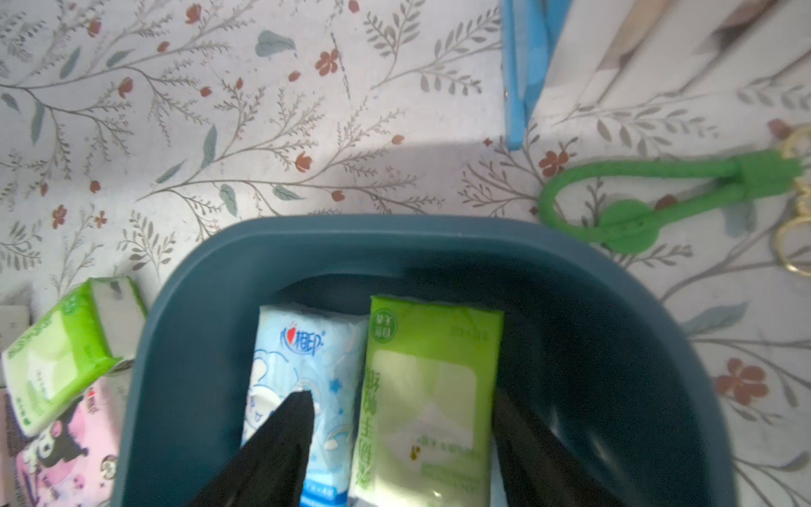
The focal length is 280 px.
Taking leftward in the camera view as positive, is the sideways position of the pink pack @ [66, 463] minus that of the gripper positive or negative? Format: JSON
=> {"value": "positive"}
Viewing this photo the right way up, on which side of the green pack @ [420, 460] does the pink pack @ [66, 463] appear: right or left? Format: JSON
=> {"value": "left"}
